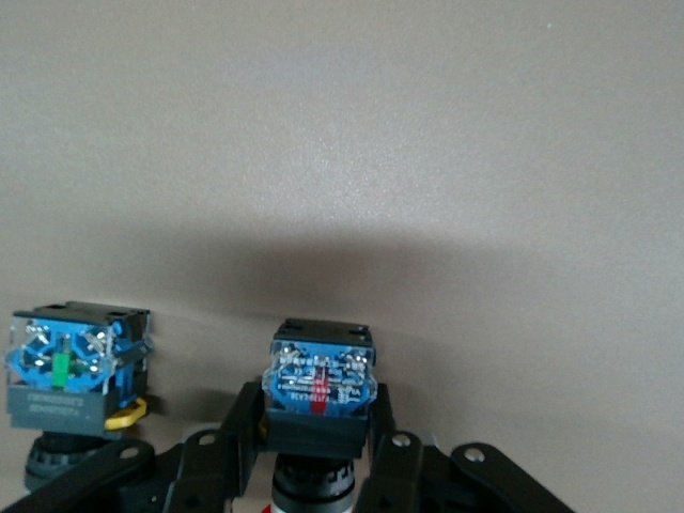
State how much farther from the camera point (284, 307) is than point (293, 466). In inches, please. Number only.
1.0
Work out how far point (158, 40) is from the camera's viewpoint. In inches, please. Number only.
6.1
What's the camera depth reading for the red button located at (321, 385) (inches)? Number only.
5.2
